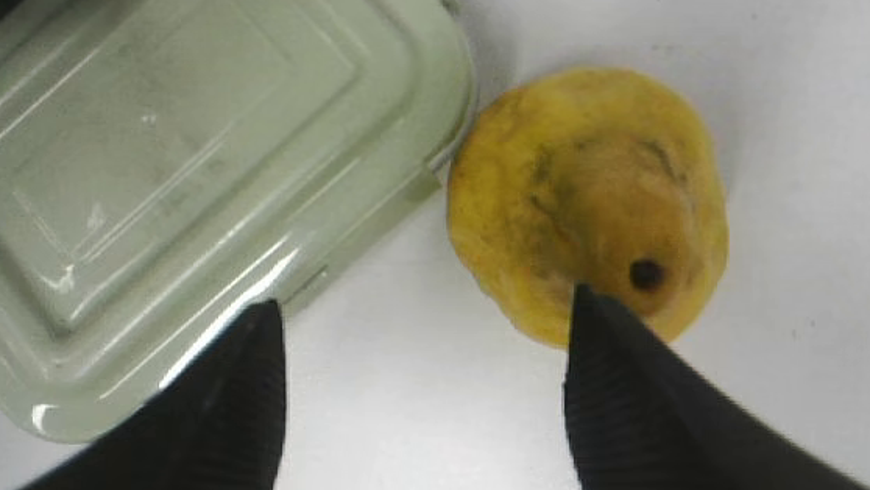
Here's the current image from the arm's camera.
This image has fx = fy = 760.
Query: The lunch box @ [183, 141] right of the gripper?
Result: no
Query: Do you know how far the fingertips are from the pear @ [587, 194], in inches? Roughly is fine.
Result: I'd put it at 2 inches.
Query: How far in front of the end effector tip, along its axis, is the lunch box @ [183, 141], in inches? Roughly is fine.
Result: The lunch box @ [183, 141]: 3 inches.
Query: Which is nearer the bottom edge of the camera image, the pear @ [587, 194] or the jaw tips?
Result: The jaw tips are nearer the bottom of the camera image than the pear @ [587, 194].
